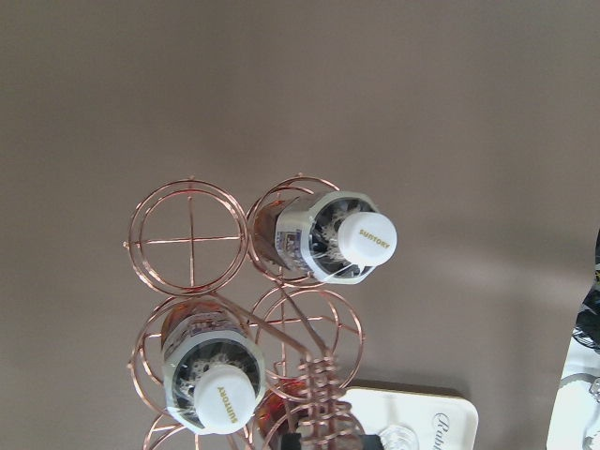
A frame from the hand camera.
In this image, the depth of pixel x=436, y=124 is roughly 58.4cm.
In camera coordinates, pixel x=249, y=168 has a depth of 53.7cm.
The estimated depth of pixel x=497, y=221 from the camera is 61.6cm.
